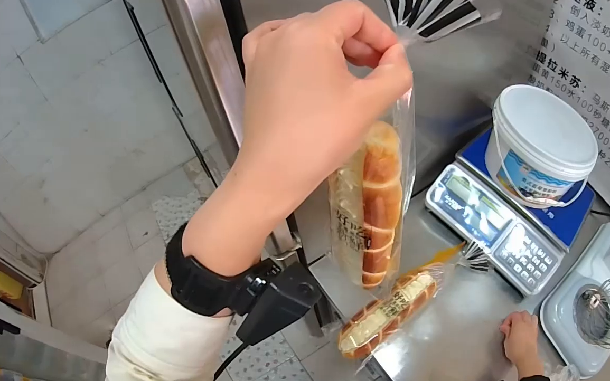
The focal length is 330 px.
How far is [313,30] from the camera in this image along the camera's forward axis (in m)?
0.138

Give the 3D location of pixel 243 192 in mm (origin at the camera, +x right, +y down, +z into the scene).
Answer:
(-31, 1, 164)

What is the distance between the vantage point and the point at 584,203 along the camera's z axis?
21.68 inches

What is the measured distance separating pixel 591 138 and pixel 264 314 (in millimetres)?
674

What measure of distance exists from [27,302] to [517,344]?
2390mm

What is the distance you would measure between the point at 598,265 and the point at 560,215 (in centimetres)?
17.2

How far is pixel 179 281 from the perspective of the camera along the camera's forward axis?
182 millimetres

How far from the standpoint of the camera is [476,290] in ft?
1.873

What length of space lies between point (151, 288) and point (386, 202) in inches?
7.46

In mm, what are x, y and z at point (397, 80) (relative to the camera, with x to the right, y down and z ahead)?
(49, -60, 162)

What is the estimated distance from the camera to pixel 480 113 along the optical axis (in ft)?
2.286

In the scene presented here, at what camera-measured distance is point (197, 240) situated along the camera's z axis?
0.580 ft

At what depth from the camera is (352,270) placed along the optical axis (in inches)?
13.93

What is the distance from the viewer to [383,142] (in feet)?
0.754

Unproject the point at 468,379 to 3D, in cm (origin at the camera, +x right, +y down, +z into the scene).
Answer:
(33.0, 36.6, 50.4)

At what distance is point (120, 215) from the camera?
1776 millimetres

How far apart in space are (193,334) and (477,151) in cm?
66.7
